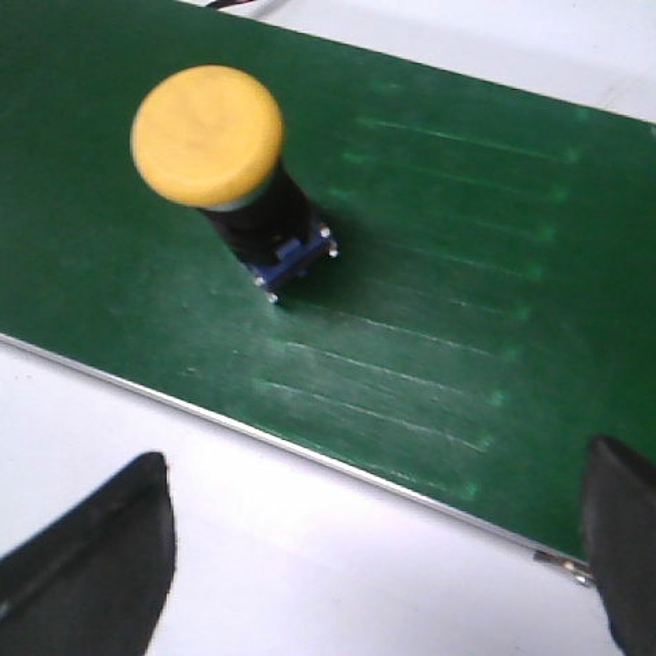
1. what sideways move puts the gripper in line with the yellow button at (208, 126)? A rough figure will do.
4 cm left
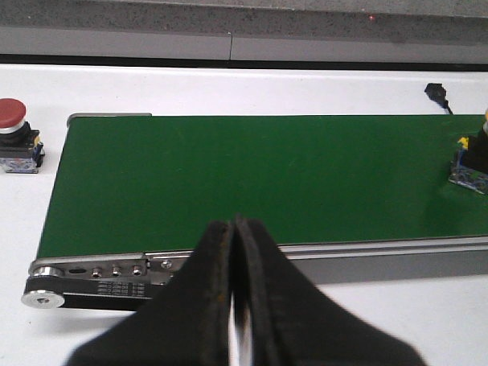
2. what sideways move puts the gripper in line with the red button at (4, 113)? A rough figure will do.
21 cm left
